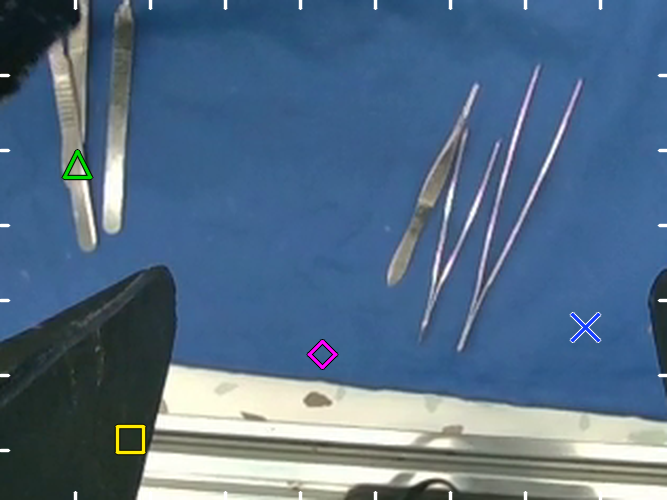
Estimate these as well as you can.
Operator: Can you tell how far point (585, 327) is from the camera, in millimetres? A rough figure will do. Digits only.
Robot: 376
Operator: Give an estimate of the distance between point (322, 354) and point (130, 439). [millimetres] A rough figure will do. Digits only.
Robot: 272
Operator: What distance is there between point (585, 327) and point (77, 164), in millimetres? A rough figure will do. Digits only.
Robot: 252
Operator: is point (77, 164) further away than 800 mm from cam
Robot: No
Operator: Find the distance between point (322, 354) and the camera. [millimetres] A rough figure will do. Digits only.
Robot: 404
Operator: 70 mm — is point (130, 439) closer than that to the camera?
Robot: No
